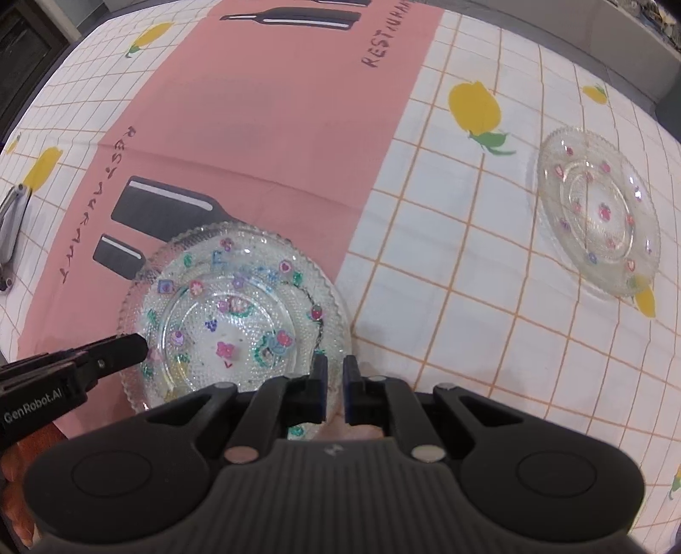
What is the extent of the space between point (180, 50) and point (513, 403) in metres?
0.49

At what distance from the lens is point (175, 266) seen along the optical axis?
181mm

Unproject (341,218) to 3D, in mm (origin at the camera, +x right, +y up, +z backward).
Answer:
(4, 46, -212)

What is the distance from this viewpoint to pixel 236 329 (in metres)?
0.18

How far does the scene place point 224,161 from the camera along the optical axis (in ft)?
0.76

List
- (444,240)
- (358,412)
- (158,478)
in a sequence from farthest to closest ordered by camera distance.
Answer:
(444,240), (358,412), (158,478)

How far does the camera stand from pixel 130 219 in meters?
0.23

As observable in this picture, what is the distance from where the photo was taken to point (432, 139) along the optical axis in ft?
0.72

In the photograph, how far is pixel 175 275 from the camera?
18.1 cm

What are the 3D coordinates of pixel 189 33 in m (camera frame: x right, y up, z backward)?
(-0.190, 0.329, -0.282)

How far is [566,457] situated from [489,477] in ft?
0.07

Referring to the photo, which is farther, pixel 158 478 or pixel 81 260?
pixel 81 260

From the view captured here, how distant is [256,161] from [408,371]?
0.19 m

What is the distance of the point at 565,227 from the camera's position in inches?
7.74

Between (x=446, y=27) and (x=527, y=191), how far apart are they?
0.22m

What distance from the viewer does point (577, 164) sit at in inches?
8.02

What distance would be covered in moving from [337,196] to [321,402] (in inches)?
6.17

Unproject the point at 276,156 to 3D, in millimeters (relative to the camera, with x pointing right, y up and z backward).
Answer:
(-45, 99, -227)

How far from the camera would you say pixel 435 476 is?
4.8cm

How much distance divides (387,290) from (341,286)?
29 millimetres

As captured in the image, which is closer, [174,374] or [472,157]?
[174,374]

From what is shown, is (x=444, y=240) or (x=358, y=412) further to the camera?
(x=444, y=240)

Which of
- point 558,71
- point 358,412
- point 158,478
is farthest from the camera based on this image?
point 558,71
